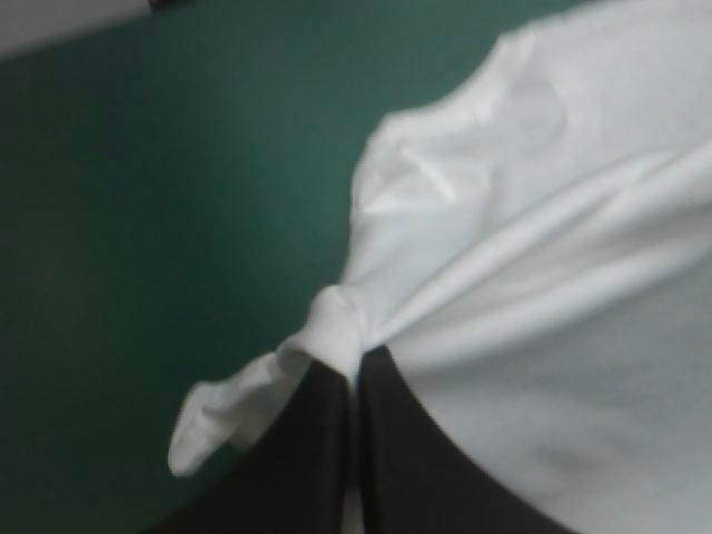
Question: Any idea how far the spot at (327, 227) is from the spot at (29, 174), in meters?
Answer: 0.235

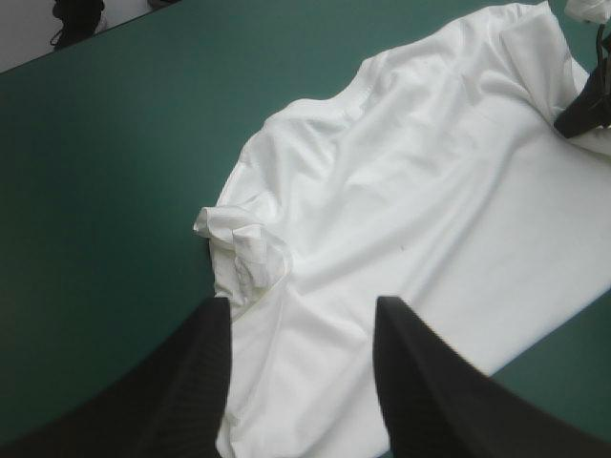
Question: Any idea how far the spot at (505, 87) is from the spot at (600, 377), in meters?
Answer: 0.294

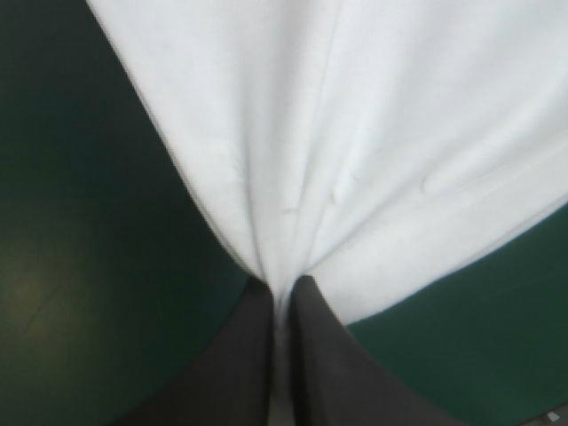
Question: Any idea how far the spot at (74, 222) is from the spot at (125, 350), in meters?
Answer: 0.081

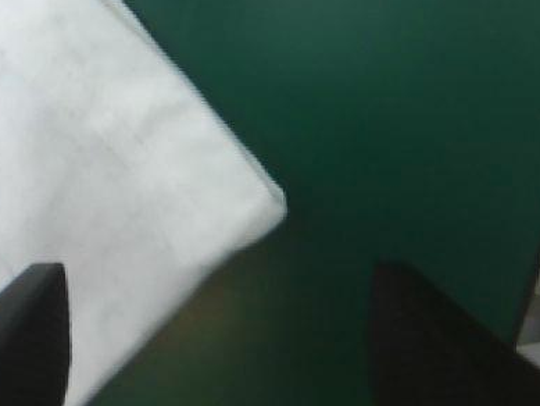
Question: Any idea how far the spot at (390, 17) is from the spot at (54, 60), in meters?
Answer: 0.076

